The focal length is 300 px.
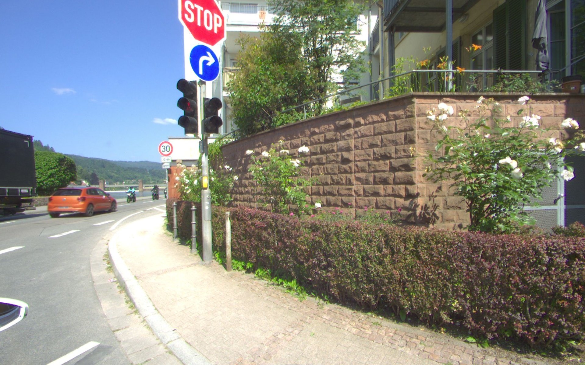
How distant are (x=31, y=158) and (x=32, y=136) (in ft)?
3.72

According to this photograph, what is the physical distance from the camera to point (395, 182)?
4.36 meters

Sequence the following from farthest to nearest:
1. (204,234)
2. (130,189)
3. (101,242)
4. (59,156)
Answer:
(130,189) > (59,156) > (101,242) > (204,234)

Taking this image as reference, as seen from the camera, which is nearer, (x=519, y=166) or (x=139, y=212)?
(x=519, y=166)

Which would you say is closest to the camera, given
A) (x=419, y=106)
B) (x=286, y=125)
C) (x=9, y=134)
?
(x=419, y=106)

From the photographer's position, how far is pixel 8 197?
13965mm

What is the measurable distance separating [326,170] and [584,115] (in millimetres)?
3832

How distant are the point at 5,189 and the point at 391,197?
54.3ft

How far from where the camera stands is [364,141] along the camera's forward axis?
4710mm

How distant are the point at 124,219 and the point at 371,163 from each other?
41.6 feet

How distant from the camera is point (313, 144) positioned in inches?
218

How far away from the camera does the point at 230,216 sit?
4.62 metres

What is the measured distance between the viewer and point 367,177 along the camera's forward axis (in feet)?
15.3

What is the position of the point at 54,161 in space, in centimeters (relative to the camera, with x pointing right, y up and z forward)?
(-1946, 211, 2436)

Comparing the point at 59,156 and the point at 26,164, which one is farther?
the point at 59,156

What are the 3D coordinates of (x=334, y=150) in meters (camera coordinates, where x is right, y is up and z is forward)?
(0.72, 0.63, 5.15)

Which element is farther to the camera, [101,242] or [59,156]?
[59,156]

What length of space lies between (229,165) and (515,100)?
21.7 ft

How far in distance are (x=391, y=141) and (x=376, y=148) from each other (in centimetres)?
27

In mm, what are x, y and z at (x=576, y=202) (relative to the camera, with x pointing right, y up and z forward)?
(4754, -238, 5014)

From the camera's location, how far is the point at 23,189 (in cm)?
1418

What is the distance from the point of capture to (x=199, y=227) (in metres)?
6.05

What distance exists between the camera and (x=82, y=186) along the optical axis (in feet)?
48.2
